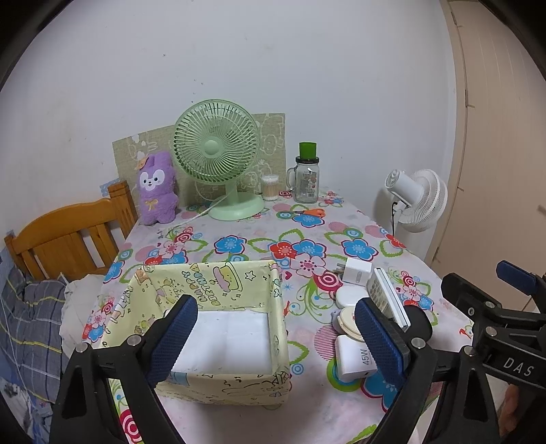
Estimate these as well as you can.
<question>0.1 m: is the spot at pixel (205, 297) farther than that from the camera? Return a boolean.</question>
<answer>true</answer>
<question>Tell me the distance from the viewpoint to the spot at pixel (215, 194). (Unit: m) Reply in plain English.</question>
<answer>I'd say 0.696 m.</answer>
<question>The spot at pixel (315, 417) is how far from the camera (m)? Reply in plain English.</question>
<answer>Approximately 0.169 m.</answer>
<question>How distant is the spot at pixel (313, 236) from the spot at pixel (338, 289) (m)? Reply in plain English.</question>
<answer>It comes to 0.186 m.</answer>
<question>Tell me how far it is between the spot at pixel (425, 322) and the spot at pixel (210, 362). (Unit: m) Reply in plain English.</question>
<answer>Around 0.310 m.</answer>
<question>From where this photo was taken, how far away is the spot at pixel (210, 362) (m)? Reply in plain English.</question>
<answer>About 0.227 m from the camera.</answer>
